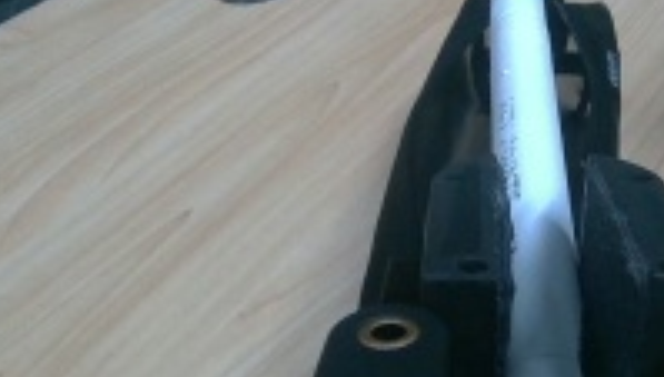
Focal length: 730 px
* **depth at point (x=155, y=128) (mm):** 370
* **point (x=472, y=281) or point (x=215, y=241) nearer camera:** point (x=472, y=281)
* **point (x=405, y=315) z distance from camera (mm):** 76
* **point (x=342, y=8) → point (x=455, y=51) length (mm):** 152
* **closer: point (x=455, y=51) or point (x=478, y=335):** point (x=478, y=335)
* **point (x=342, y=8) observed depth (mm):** 414
